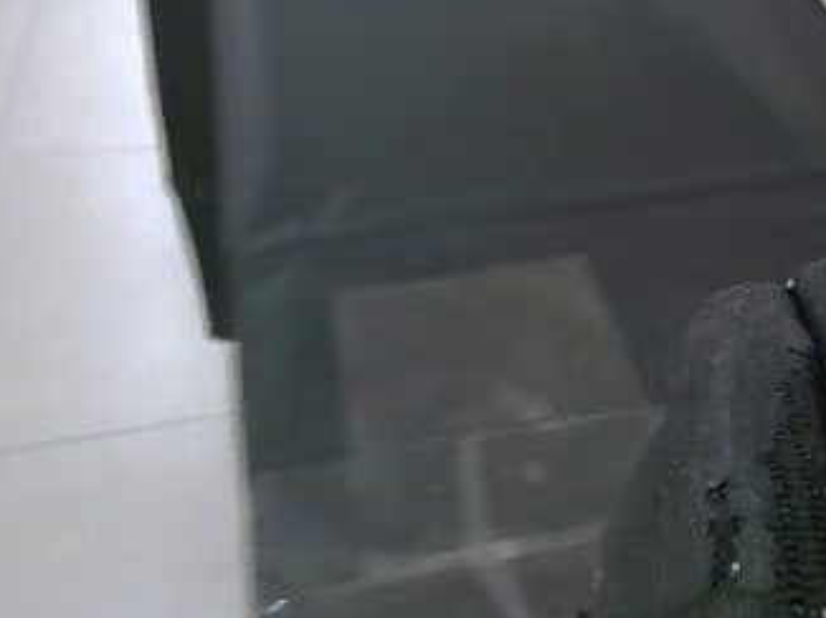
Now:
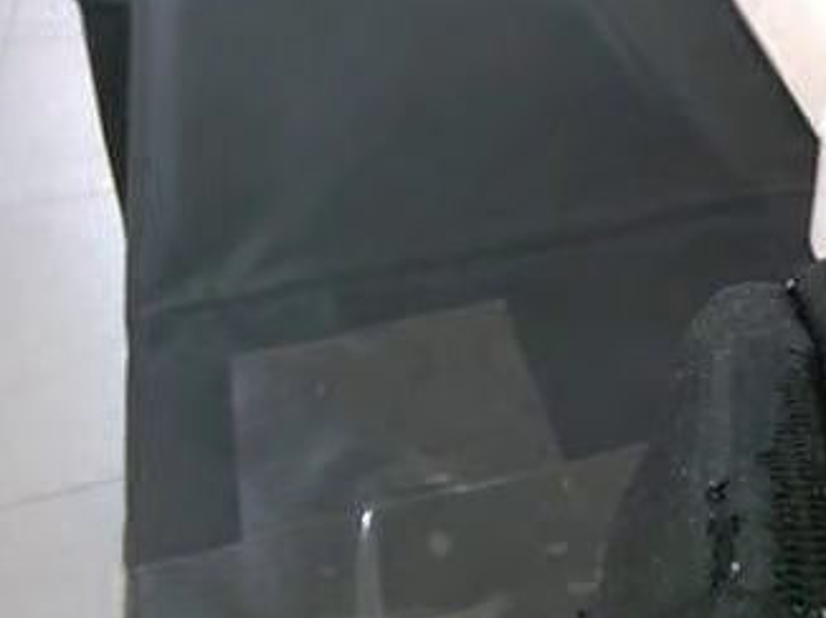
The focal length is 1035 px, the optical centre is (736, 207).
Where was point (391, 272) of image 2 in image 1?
[476, 222]
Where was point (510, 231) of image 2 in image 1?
[586, 191]
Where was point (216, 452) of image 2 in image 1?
[322, 378]
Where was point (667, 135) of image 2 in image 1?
[731, 109]
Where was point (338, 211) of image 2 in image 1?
[423, 163]
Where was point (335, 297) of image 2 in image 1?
[425, 243]
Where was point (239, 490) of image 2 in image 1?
[346, 413]
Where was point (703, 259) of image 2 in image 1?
[769, 227]
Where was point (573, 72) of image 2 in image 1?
[639, 44]
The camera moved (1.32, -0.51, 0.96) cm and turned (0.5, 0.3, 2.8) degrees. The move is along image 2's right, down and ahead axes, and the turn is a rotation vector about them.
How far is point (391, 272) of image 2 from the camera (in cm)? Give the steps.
Match in image 1: (476, 222)
Lens distortion: small
Without the rotation = (476, 222) rotated by (-0.5, -0.3, -2.8) degrees = (471, 244)
Parallax in x = 471 - 391 = 80 px
Pixels from centre = 471 - 736 = -265 px
Depth = (focal length × move right - pixels from centre × move ahead) / parallax = (1035 × 1.32 - (-265) × 0.96) / 80 = (1366.2 - (-254.4)) / 80 = 1620.6 / 80 = 20.3 cm
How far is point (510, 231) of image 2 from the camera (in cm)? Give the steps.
Match in image 1: (586, 191)
Lens distortion: small
Without the rotation = (586, 191) rotated by (-0.5, -0.3, -2.8) degrees = (580, 208)
Parallax in x = 580 - 510 = 70 px
Pixels from centre = 580 - 736 = -156 px
Depth = (focal length × move right - pixels from centre × move ahead) / parallax = (1035 × 1.32 - (-156) × 0.96) / 70 = (1366.2 - (-149.76)) / 70 = 1515.96 / 70 = 21.7 cm
